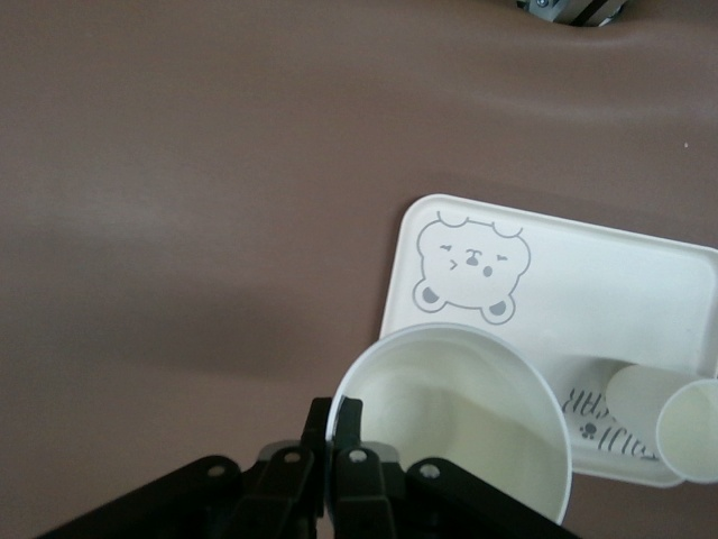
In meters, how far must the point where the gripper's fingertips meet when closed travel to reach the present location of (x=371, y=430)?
0.047

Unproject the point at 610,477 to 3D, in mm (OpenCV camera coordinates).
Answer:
(230, 188, 399)

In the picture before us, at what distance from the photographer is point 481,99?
0.384m

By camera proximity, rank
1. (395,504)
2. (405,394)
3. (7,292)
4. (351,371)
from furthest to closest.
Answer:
(7,292)
(405,394)
(351,371)
(395,504)

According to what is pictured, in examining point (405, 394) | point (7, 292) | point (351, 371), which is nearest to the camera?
point (351, 371)

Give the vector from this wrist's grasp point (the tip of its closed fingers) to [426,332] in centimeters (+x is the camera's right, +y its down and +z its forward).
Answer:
(3.5, -4.0, 0.5)

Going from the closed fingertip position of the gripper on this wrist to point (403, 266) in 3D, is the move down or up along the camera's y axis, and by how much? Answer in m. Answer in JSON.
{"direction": "up", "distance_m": 0.069}

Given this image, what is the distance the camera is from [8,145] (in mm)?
375

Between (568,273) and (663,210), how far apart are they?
0.348ft

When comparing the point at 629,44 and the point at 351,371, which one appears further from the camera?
the point at 629,44

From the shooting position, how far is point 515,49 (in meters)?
0.382

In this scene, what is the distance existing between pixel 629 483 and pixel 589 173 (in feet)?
0.951

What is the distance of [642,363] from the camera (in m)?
0.396

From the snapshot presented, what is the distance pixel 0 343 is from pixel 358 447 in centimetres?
41.1

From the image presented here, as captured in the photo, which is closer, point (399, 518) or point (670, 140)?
point (399, 518)

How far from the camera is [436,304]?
38.8 centimetres

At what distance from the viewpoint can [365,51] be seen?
38.0cm

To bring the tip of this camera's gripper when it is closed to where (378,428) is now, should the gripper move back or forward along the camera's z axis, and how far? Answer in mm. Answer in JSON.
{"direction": "forward", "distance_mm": 44}

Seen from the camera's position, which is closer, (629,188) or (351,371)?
(351,371)

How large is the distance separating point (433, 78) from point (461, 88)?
0.087ft

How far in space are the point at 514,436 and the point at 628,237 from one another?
11.77 inches

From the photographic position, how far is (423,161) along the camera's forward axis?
1.264 feet

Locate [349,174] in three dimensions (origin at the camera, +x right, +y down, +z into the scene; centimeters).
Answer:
(-1.2, -8.8, 38.4)

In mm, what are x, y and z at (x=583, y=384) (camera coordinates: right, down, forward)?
(202, 101, 395)

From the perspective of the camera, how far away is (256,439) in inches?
15.43

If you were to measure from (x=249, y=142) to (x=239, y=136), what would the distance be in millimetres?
10

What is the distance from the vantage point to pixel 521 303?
0.390 m
